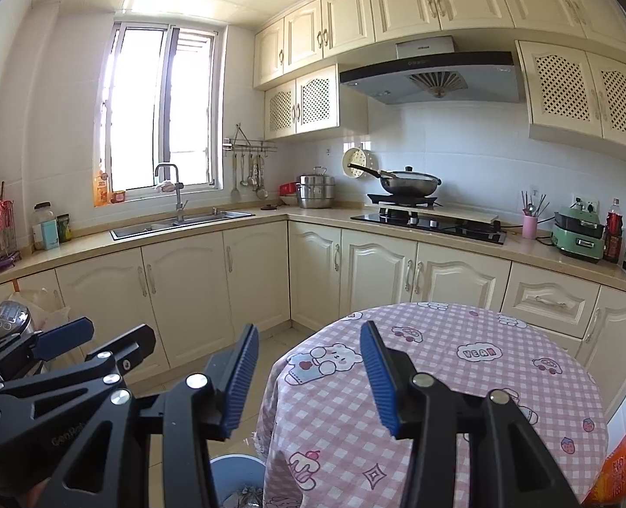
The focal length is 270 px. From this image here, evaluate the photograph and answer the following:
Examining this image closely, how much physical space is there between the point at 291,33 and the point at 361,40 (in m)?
0.652

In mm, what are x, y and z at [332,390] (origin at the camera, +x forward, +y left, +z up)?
(344, -28, -193)

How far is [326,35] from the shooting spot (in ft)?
4.130

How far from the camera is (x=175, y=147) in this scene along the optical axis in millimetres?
1657

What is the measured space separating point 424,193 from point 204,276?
120.1 centimetres

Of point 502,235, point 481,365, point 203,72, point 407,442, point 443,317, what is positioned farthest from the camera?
point 203,72

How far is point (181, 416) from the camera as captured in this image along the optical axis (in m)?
0.059

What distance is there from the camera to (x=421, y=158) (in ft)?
4.941

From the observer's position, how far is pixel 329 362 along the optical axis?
0.410 m

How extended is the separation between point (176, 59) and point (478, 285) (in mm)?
2387

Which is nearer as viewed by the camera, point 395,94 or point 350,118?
point 395,94

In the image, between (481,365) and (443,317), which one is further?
(443,317)

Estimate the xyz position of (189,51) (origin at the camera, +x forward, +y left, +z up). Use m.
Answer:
(1.497, 0.961, 1.617)

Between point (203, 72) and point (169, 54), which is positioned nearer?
point (169, 54)

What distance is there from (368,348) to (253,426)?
1168mm

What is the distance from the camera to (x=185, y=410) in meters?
0.062

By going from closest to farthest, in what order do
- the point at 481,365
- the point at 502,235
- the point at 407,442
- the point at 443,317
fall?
1. the point at 407,442
2. the point at 481,365
3. the point at 443,317
4. the point at 502,235

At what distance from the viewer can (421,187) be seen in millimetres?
1263

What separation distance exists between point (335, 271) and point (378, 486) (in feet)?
4.081

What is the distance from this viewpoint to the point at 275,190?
2.188 m

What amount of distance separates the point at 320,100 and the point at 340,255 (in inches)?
40.93

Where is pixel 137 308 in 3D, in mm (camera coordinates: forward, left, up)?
(1032, 811, -246)

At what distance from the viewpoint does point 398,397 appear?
74 millimetres
